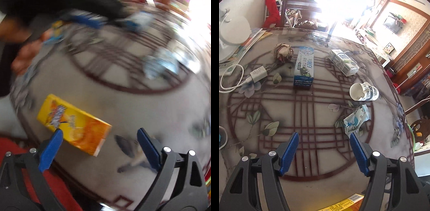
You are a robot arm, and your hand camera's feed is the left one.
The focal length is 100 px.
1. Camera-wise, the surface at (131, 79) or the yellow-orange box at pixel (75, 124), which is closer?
The yellow-orange box at pixel (75, 124) is nearer the lens.
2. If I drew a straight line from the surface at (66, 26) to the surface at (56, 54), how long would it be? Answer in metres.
roughly 0.19 metres
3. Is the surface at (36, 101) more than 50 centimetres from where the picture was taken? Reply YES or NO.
NO
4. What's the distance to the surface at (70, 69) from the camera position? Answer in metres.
Around 0.23 metres.
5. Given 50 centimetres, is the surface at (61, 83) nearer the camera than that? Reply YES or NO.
YES
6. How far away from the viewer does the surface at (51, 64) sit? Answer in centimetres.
24 centimetres.
